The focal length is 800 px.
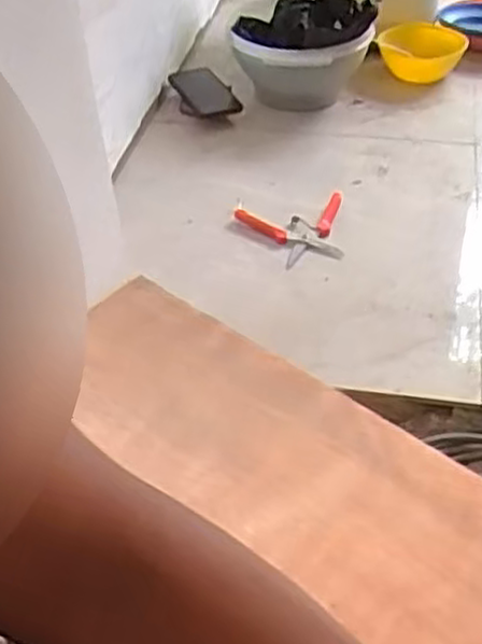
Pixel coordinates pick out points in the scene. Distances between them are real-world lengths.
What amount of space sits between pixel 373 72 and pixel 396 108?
7.5 centimetres

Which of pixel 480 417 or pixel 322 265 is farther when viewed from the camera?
pixel 322 265

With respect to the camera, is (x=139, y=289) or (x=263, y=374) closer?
(x=263, y=374)

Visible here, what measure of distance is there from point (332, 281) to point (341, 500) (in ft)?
1.893

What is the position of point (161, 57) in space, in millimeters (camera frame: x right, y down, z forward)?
(-134, -453, 1384)

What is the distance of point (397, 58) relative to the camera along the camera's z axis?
156.4 cm

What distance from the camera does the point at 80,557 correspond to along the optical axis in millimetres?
295

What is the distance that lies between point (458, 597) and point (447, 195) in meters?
0.871

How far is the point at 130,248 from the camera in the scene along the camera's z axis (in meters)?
1.127

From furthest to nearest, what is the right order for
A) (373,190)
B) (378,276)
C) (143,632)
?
(373,190), (378,276), (143,632)

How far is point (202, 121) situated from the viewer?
1.448 meters

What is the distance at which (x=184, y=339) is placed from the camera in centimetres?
62.0

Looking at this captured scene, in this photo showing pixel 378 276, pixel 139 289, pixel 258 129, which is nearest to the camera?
pixel 139 289

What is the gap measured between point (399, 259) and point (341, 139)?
37.1 cm

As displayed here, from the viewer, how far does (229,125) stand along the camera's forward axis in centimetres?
144.6

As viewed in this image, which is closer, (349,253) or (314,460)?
(314,460)

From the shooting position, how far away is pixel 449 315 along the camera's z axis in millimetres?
991

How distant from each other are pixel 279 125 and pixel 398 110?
8.59 inches

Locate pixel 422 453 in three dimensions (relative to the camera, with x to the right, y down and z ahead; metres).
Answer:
(0.120, 0.087, 0.523)

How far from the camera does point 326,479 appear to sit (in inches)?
20.34

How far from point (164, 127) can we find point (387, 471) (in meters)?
1.044

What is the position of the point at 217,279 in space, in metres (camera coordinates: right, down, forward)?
(-0.030, -0.058, 1.091)

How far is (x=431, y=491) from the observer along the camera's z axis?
1.639ft
